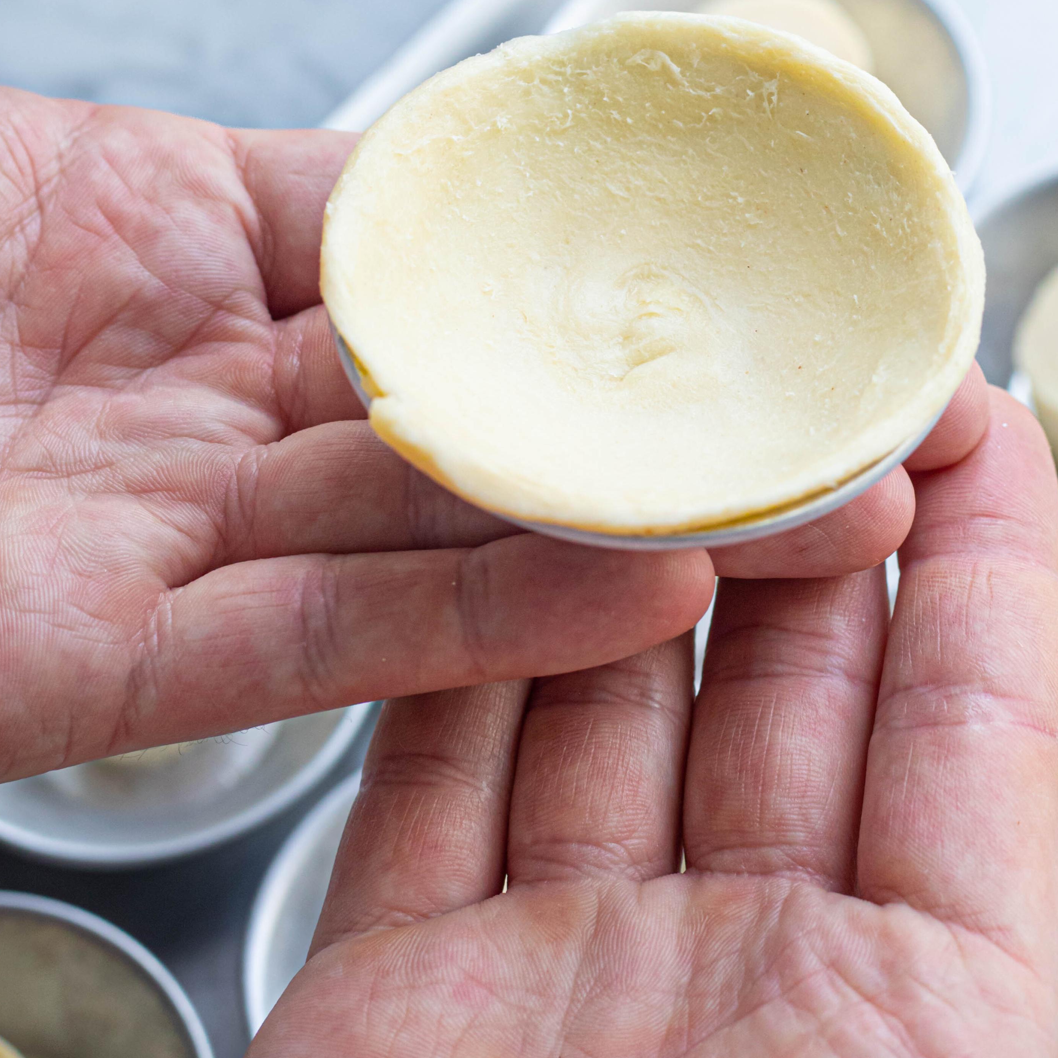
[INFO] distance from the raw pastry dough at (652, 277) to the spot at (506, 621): 0.05 meters.
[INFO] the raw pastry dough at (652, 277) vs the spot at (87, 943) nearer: The raw pastry dough at (652, 277).
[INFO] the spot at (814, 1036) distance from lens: 0.28 meters.
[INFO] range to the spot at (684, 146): 0.31 meters.
